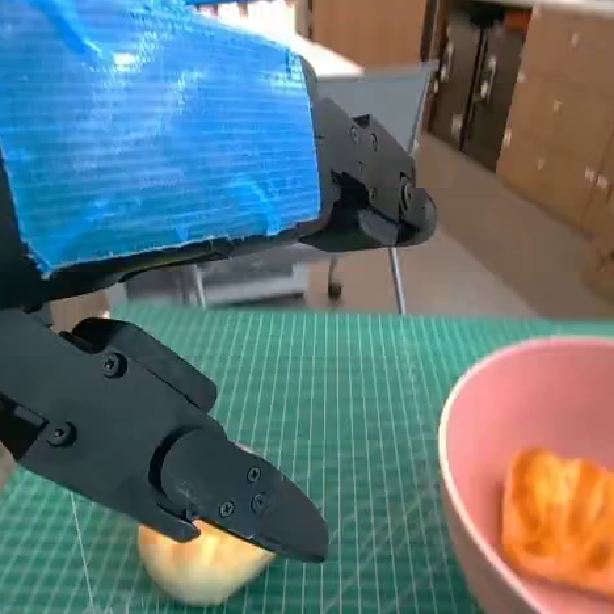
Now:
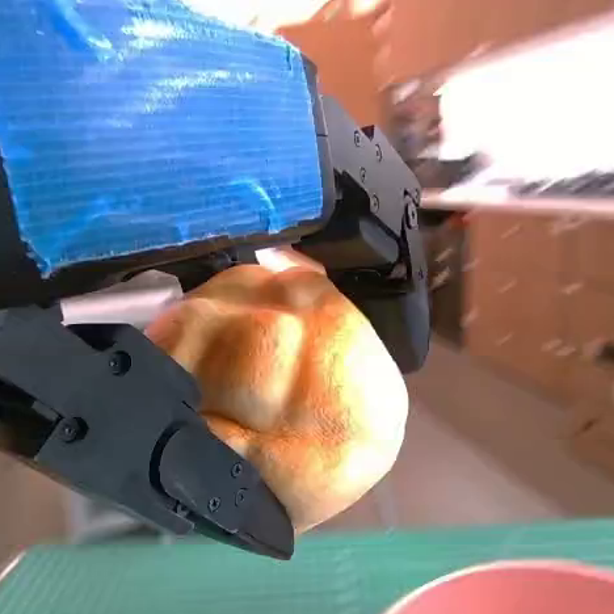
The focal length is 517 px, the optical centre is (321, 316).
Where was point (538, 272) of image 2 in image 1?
[594, 92]
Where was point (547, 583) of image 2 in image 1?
[601, 360]
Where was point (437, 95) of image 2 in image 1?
out of view
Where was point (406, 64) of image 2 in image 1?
out of view
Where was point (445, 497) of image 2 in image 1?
[457, 312]
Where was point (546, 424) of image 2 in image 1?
[565, 254]
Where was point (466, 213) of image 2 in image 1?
[527, 13]
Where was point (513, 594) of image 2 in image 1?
[569, 367]
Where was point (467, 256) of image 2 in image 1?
[518, 67]
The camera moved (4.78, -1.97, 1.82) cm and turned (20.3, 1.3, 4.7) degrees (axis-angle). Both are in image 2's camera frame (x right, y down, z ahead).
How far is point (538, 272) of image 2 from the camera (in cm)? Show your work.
In image 1: (594, 92)
Lens distortion: small
With the camera's turn undone = (594, 92) rotated by (-20.3, -1.3, -4.7) degrees = (546, 270)
Disparity in x = 546 - 538 = 8 px, too small to triangulate
Estimated depth ≈ 216.7 cm
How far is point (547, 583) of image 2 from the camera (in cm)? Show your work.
In image 1: (601, 360)
Lens distortion: small
With the camera's turn undone = (601, 360) rotated by (-20.3, -1.3, -4.7) degrees = (621, 531)
Disparity in x = 621 - 547 = 74 px
Pixels from centre = 621 - 321 = 300 px
Depth = (focal length * move right - pixels from centre * move ahead) / disparity = (517 * 4.78 - 300 * 1.82) / 74 = (2471.26 - 546) / 74 = 1925.26 / 74 = 26.0 cm
